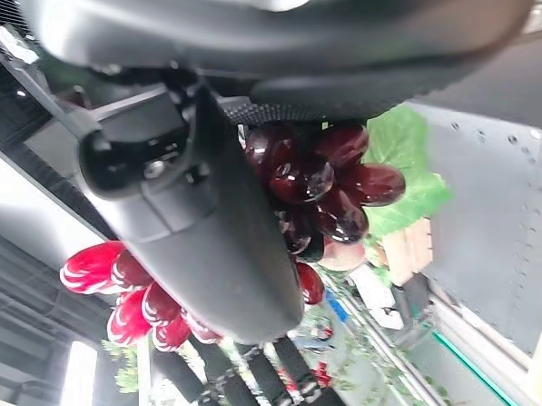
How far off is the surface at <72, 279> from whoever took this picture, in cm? 11.4 cm
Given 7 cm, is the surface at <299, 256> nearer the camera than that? no
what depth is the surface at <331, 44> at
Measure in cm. 4.6 cm
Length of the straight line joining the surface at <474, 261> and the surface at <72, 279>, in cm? 69.3 cm
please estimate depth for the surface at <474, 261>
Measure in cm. 57.8 cm
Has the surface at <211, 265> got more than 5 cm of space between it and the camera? yes
